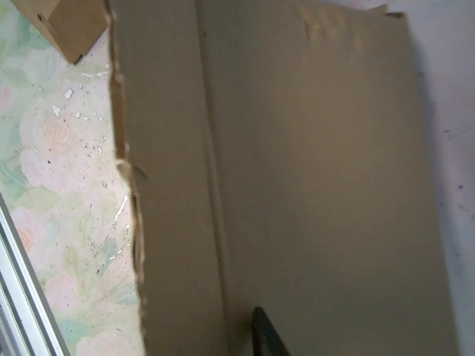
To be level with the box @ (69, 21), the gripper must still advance 212 mm.
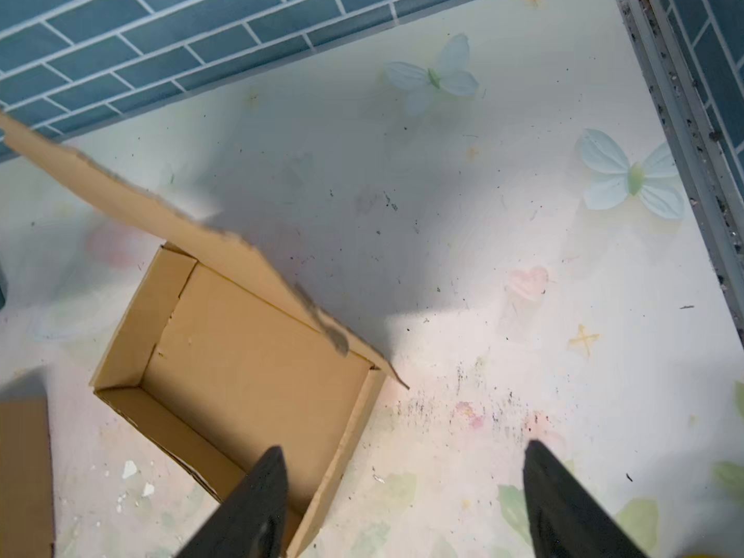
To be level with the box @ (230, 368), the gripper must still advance 246 mm.
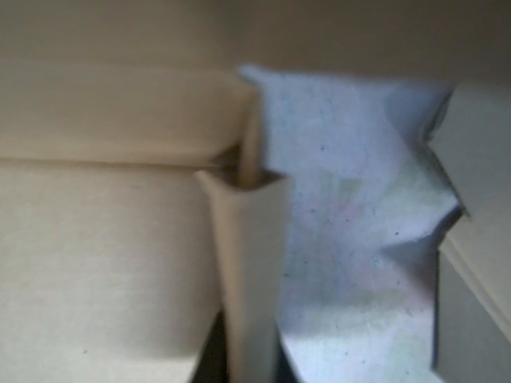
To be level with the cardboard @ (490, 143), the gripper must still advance 25 mm.
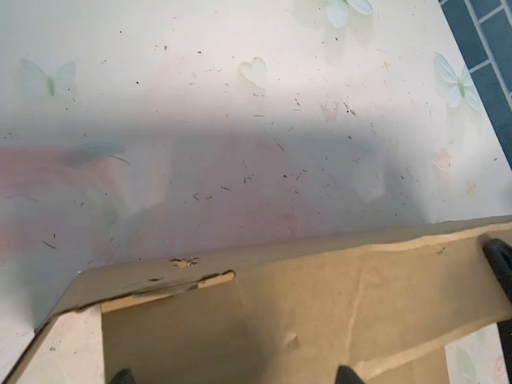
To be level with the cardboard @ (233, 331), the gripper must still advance 16 mm.
